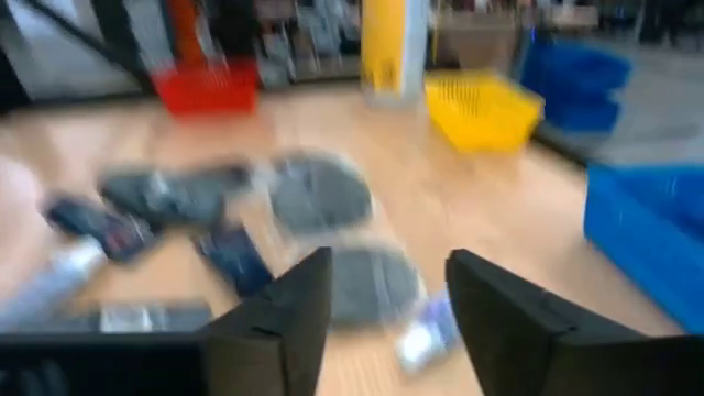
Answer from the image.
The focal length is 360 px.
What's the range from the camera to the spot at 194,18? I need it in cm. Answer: Its depth is about 181.4cm.
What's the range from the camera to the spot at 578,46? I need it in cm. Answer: Its depth is about 240.4cm.
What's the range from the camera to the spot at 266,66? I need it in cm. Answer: Its depth is about 66.8cm.
